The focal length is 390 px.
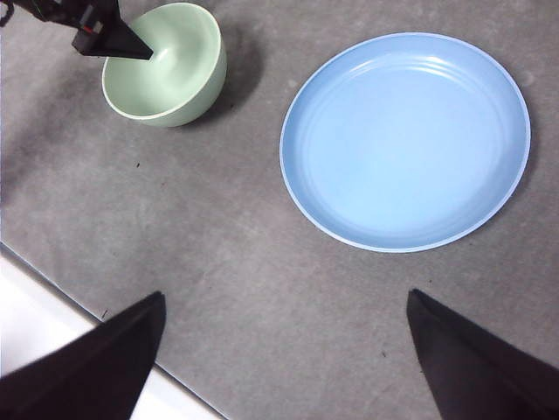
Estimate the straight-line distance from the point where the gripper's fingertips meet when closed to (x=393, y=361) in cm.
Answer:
21.4

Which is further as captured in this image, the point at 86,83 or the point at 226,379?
the point at 86,83

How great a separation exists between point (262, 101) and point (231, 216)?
12.7cm

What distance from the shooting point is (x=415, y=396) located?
290 millimetres

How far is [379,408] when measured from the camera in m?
0.294

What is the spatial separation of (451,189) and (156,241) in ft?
0.915

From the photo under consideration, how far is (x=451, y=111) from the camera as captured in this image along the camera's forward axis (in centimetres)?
34.4

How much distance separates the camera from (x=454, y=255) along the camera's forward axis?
0.312 meters

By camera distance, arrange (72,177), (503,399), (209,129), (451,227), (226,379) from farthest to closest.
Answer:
(72,177)
(209,129)
(226,379)
(451,227)
(503,399)

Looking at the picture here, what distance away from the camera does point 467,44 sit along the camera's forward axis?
0.337 metres

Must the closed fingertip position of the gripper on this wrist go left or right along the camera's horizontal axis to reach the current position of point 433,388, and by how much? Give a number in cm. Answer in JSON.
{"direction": "right", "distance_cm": 3.8}

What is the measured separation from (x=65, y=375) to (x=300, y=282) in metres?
0.272

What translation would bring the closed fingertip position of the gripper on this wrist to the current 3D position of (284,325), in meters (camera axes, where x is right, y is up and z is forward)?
(-0.003, -0.069, 0.210)

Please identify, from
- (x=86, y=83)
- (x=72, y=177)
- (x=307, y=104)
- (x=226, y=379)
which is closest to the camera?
(x=226, y=379)

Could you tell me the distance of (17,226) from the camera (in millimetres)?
458

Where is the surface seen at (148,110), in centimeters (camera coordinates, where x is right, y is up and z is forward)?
(-14.7, 10.5, 42.3)

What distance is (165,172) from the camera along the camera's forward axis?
0.419 m

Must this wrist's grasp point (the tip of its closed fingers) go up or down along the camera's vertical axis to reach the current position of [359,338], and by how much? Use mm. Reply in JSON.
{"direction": "down", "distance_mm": 73}

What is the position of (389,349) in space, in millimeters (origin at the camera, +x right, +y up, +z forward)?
(80, -108, 304)

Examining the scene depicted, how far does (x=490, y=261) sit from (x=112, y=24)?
1.269ft

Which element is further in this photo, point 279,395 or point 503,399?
point 279,395

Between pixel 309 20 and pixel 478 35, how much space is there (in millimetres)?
170

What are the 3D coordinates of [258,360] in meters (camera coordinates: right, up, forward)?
(-0.023, -0.127, 0.330)

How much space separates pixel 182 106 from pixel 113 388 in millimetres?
315

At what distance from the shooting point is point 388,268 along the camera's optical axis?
12.76 inches

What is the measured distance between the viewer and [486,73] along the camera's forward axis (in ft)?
1.091
